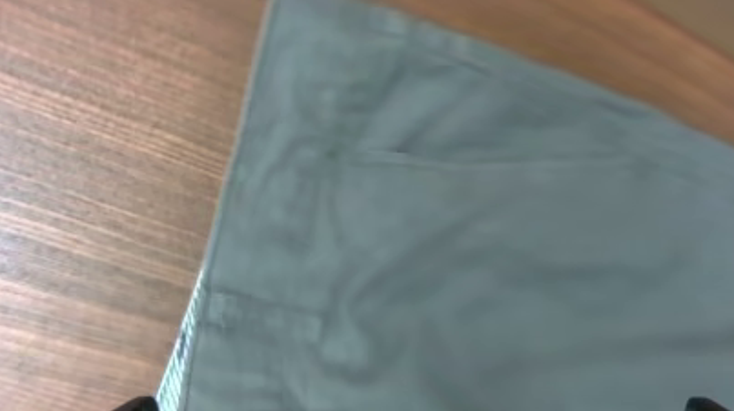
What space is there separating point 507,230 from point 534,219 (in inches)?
0.61

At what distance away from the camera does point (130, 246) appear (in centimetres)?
22.4

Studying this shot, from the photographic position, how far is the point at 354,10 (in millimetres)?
272

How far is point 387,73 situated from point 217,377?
14.5 centimetres

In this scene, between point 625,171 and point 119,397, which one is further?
point 625,171

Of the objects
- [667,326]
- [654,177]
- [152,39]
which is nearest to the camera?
[152,39]

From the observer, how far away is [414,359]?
0.779 feet

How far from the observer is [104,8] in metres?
0.24

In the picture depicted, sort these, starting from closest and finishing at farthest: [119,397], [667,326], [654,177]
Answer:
[119,397] → [667,326] → [654,177]

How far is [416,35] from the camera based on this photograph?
27.7 centimetres

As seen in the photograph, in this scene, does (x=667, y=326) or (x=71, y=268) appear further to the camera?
(x=667, y=326)

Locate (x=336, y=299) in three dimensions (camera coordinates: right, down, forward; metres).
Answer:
(-0.012, 0.037, 0.236)

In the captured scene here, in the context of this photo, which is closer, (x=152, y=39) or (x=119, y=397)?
(x=119, y=397)

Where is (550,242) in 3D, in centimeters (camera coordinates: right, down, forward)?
(8.5, 1.7, 26.6)

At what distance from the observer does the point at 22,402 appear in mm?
203

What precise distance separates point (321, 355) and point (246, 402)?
32mm

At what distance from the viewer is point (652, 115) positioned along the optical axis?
301 mm

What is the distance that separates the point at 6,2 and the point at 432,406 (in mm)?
224

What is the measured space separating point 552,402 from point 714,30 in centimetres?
22.3

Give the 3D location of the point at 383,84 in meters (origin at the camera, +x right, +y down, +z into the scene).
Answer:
(0.008, -0.054, 0.266)

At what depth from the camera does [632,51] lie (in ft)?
1.01

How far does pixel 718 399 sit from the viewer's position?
0.877ft
